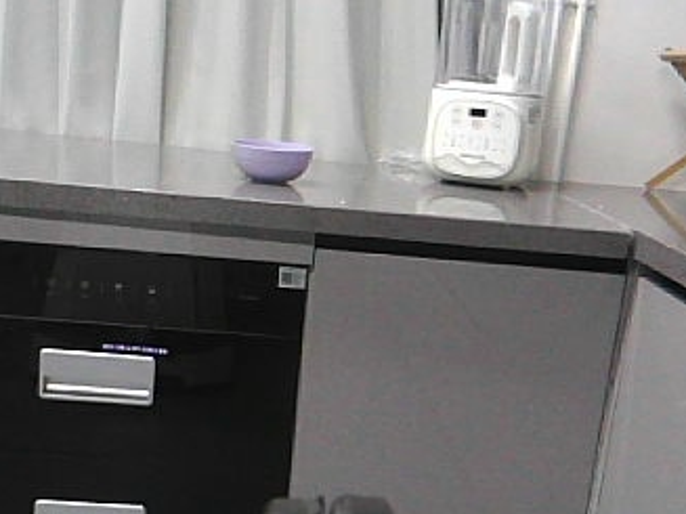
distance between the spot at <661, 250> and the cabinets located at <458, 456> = 43.6 centimeters
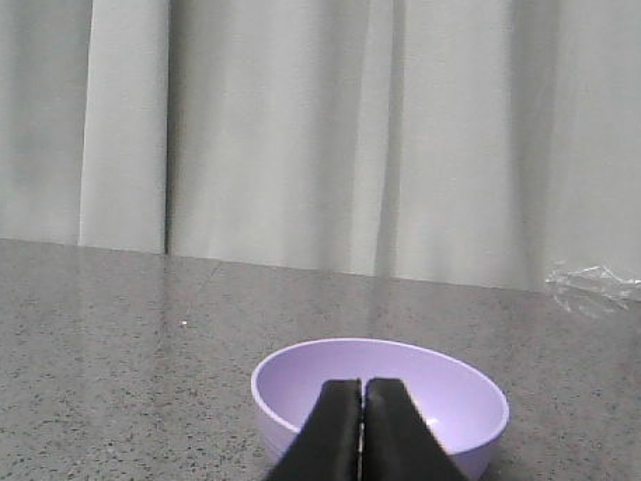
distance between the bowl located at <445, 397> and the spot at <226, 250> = 44.7 centimeters
